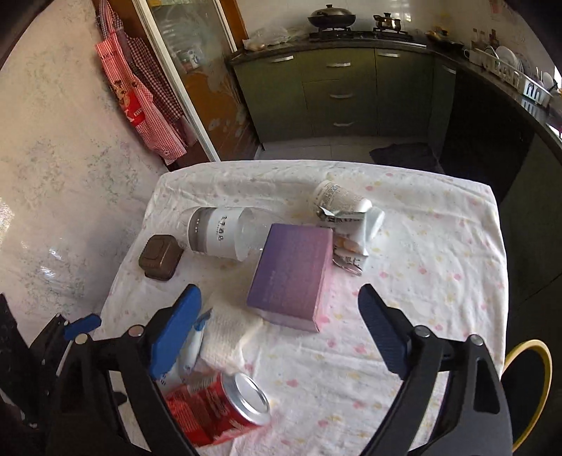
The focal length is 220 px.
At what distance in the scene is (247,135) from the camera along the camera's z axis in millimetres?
1374

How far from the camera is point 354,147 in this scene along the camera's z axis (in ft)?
4.572

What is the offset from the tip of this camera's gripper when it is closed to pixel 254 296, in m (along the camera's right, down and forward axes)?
(-0.019, 0.013, 0.026)

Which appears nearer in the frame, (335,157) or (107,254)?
(107,254)

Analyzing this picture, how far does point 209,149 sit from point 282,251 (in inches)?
36.62

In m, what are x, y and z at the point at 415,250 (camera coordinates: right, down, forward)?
(0.161, 0.024, 0.217)

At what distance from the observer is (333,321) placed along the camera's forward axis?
200 millimetres

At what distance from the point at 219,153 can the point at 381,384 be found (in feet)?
3.744

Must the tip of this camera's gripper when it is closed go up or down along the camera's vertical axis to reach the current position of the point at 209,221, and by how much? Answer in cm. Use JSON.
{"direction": "up", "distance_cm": 4.6}

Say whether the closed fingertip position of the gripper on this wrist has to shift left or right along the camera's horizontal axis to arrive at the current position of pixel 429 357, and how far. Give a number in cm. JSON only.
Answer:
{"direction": "right", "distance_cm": 5.1}

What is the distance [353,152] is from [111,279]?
5.258 feet

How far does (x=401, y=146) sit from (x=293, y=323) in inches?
62.15

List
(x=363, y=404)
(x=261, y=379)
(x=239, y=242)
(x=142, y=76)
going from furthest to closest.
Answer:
(x=142, y=76)
(x=239, y=242)
(x=261, y=379)
(x=363, y=404)

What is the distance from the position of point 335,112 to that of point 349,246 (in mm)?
1323

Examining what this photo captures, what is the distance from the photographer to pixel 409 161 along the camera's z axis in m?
1.205

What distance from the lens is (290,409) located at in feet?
0.510

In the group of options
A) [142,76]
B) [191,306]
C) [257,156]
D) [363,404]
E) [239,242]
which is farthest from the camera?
[257,156]

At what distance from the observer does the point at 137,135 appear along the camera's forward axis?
32.09 inches

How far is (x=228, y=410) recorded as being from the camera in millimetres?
117

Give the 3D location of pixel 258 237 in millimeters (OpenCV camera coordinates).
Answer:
(-22, 8, 235)

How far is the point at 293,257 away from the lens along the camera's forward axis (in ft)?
0.546

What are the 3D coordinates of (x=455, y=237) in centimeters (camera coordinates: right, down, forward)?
(22.4, 1.0, 20.7)

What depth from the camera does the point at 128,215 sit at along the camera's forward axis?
835mm

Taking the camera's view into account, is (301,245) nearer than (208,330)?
Yes

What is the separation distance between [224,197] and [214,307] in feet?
0.605

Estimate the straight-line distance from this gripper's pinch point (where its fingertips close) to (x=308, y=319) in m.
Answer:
0.032

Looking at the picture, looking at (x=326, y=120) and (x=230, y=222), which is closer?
(x=230, y=222)
